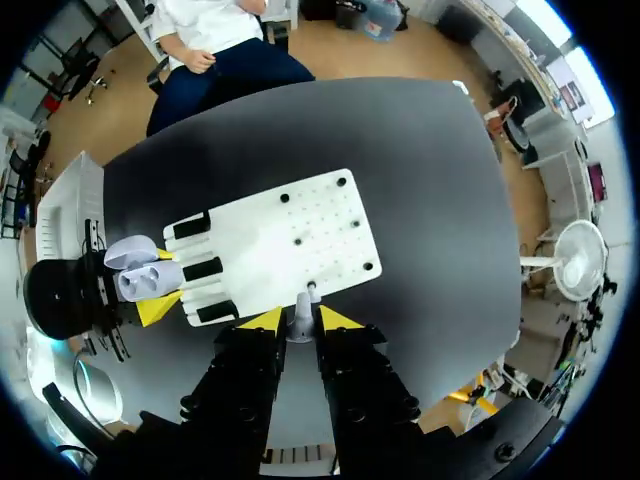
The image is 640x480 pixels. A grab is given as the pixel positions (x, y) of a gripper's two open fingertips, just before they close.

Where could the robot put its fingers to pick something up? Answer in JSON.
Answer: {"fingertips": [[193, 213], [201, 242]]}

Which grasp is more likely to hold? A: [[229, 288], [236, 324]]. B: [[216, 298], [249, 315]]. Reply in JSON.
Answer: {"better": "A", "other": "slips"}

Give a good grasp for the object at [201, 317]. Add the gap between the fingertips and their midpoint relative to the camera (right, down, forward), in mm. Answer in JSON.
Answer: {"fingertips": [[216, 294], [226, 322]], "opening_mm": 43, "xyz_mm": [-120, 105, 264]}

